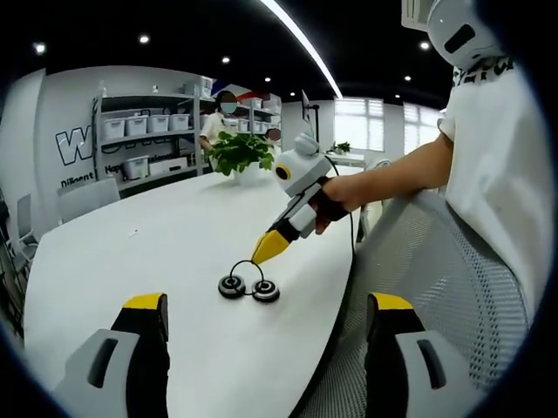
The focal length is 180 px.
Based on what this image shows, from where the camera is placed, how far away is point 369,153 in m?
5.005

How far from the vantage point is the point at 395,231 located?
0.933 ft

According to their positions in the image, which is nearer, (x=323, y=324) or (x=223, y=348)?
(x=223, y=348)

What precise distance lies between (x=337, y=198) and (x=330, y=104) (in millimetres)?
6066

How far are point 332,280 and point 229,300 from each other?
0.179 m

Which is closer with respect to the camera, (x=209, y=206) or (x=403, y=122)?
(x=209, y=206)

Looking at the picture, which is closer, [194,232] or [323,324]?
[323,324]

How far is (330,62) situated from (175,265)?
15.141 ft

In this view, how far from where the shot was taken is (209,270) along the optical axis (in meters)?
0.330

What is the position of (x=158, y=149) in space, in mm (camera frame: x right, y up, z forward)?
(-1822, 986, 2330)

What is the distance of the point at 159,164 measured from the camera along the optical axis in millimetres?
2140

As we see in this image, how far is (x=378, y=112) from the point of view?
444.2 cm

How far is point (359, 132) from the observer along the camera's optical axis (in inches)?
194.88

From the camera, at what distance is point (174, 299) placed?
250mm

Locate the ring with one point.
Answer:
[248, 265]

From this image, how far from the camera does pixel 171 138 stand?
2315mm

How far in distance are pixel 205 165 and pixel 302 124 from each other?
12.860 feet

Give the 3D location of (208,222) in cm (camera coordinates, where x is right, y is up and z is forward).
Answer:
(-20.2, -3.0, 53.6)
